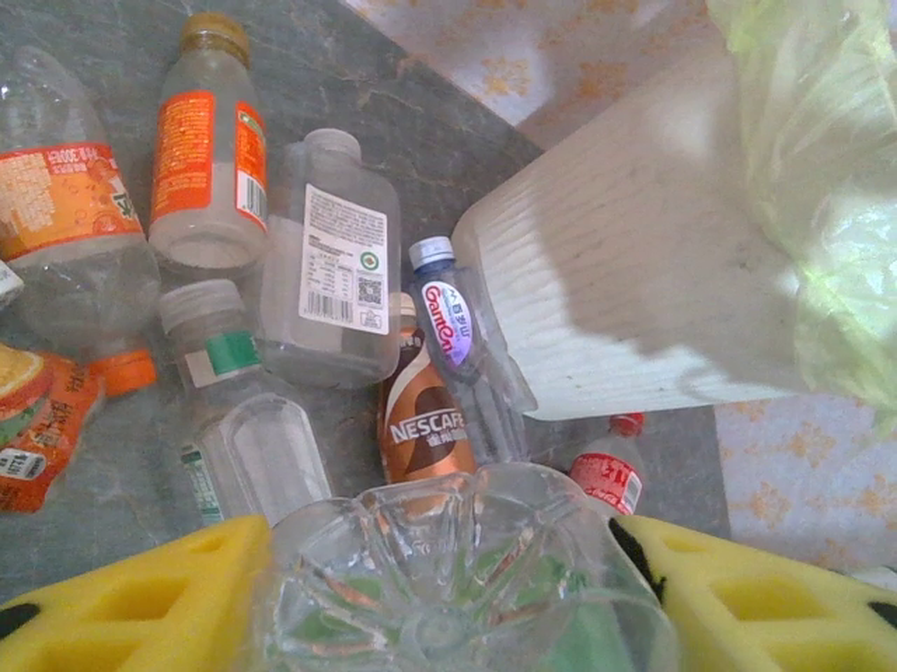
Question: Given the orange-label bottle at (203, 156) and the blue-cap bottle at (456, 329), which one is farther from the end-effector's fingertips?
1. the blue-cap bottle
2. the orange-label bottle
Answer: 1

Question: gripper too close to the Nescafe bottle at (428, 422). which way should it move sideways, left or right?
1. left
2. right
Answer: 2

Question: Determine whether a 0.12m forward translation of the gripper leaves the fingertips short of the point level with the Nescafe bottle at (428, 422).
1. Yes
2. No
Answer: 1

Question: Does the orange-label bottle at (203, 156) need to move down or up in the image so that it reaches the Nescafe bottle at (428, 422)?
1. down
2. up
Answer: 1

